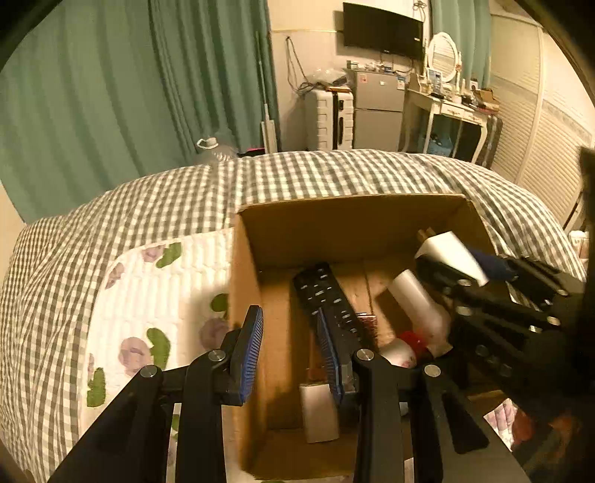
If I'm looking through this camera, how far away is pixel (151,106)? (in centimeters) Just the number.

118.7

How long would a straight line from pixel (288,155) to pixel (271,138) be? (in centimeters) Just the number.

167.4

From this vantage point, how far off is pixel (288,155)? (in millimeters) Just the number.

395

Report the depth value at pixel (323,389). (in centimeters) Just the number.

15.0

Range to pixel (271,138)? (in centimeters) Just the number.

183.4

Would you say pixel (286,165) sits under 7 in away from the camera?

No

